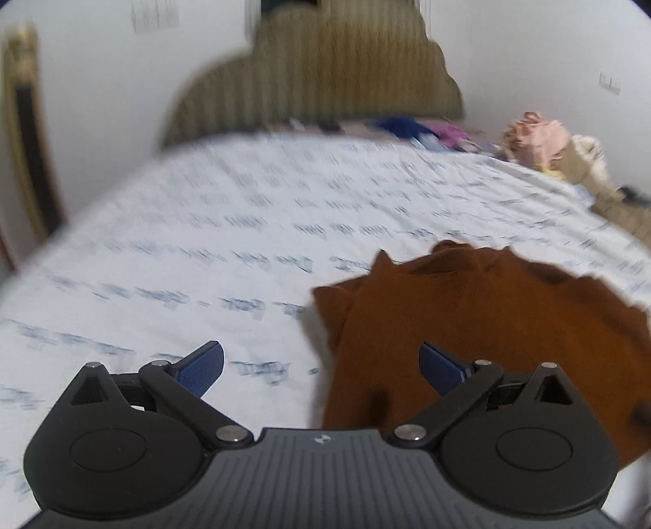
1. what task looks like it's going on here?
it looks like the gripper is handling or about to pick up a garment on the bed.
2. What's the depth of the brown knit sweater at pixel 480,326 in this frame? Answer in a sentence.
I'd estimate 9.0 inches.
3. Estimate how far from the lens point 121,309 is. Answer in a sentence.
I'd estimate 9.1 inches.
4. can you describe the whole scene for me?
a bed with a white sheet covered in blue printed writing fills most of the view, with a brown garment lying on it near a black gripper. a striped, scalloped headboard stands at the far end, with some colorful clothes piled near it. the walls behind are white.
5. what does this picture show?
a black two-fingered gripper is in front of a brown piece of clothing lying on a bed with a white printed sheet.
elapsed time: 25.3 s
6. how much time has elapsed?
25.3 seconds
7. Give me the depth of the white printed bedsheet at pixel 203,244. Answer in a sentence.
The depth is 12.6 inches.
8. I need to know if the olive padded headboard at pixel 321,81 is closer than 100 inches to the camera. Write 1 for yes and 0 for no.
1
